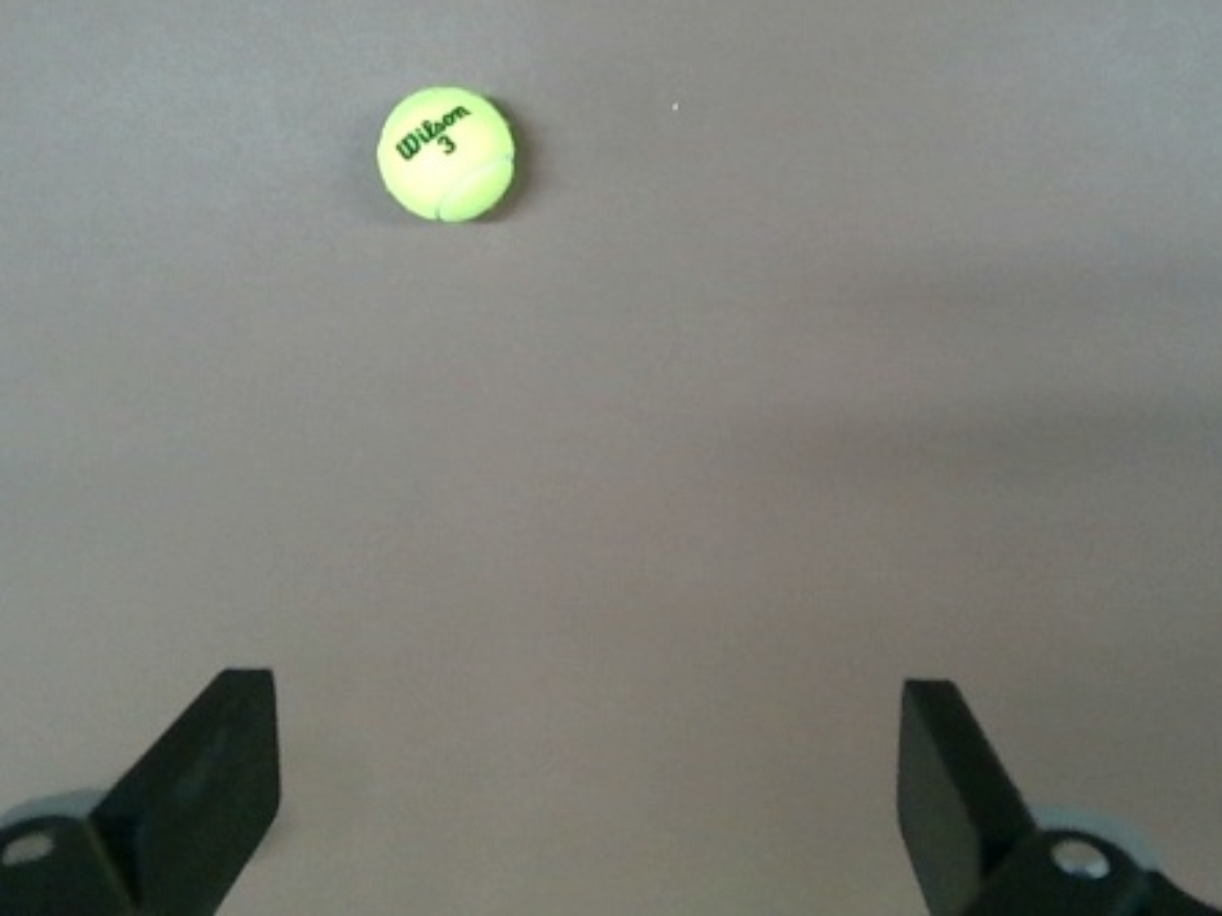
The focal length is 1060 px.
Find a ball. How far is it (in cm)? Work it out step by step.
Location: (444, 154)
Endpoints: (378, 154), (512, 154)
Size in pixels = 512 - 378 = 134 px
True size: about 6.6 cm
Depth = focal length * true size / size in pixels = 1060 * 6.6 / 134 = 52.2 cm
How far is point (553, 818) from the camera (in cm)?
63.9
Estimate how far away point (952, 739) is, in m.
0.130
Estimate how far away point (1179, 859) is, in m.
0.645
